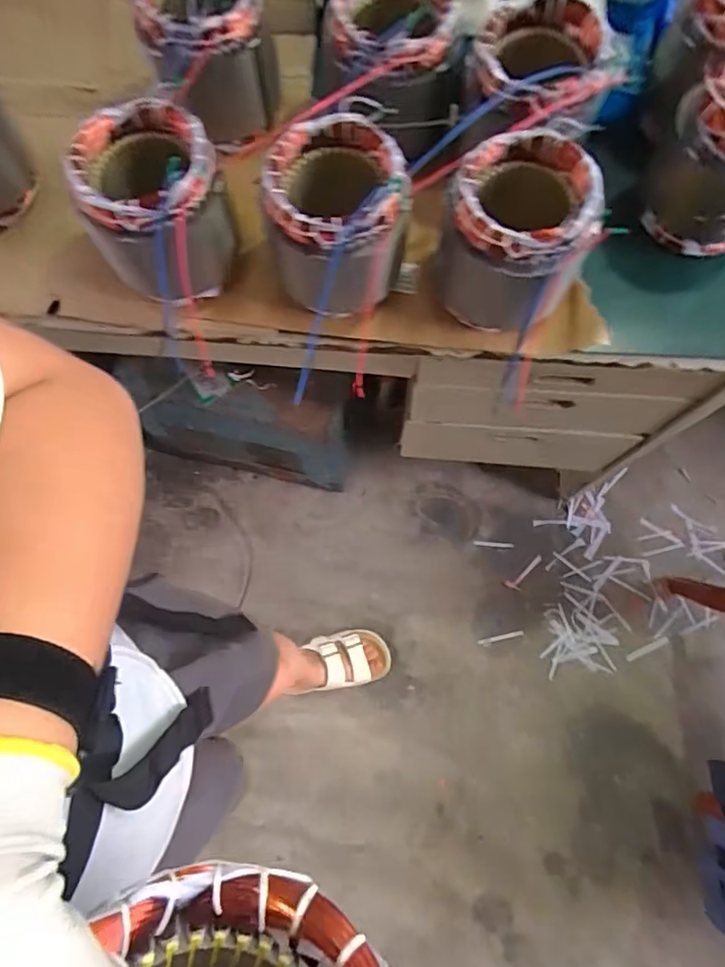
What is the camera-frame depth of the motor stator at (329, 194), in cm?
59.7
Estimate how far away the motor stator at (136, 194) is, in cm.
61.3
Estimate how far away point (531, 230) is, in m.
0.537
